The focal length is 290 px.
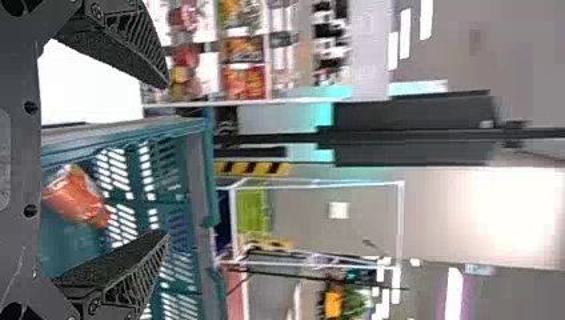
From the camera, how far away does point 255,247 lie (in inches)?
92.02

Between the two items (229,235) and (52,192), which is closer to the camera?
(52,192)

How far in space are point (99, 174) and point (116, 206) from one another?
0.211 ft

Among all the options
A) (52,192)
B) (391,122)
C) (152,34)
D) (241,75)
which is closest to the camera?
(152,34)

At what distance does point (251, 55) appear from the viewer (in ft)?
4.702

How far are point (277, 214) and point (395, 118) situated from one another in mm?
1303

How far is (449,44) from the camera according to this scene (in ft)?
12.248

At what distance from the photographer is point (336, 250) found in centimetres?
222.4

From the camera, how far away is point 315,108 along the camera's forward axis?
2.094 meters

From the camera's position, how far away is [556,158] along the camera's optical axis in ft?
6.672

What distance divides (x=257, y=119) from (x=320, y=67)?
6.403 metres

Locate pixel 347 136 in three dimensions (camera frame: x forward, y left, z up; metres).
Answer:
(1.312, -0.292, 0.101)

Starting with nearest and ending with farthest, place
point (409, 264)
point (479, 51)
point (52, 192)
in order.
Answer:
point (52, 192), point (479, 51), point (409, 264)

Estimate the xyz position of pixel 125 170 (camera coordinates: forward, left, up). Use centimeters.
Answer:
(50.5, 27.6, -2.0)

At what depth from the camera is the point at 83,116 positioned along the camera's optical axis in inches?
23.20

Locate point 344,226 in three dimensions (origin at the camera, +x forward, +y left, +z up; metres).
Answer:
(2.175, -0.466, -0.506)

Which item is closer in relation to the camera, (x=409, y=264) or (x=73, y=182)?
(x=73, y=182)

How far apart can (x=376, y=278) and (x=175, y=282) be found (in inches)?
200.90

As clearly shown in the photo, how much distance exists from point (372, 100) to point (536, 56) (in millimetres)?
1928

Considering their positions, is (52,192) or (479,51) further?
(479,51)

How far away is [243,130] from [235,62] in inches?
34.61

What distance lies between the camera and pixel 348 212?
2.150 metres

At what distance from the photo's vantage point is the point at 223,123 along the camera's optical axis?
7.261 ft
